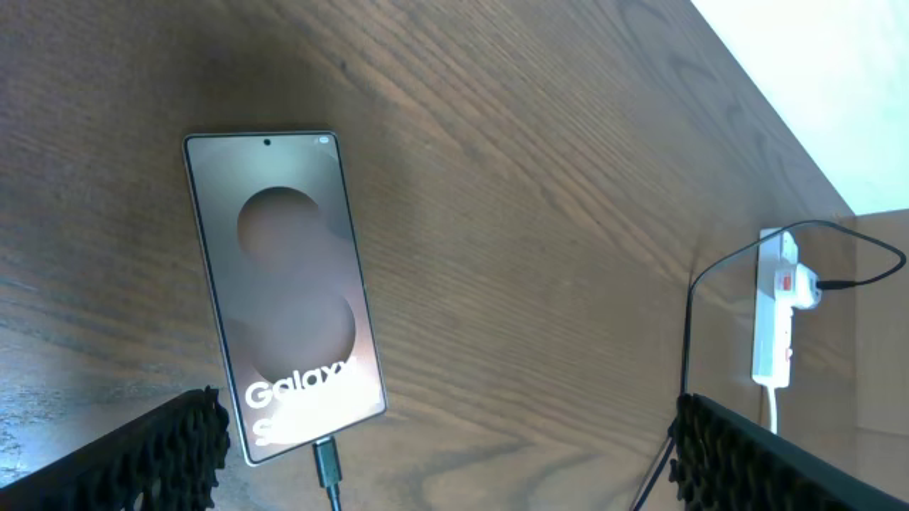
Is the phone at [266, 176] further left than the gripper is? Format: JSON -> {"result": true}
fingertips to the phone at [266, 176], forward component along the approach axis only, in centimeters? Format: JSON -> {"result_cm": 16}
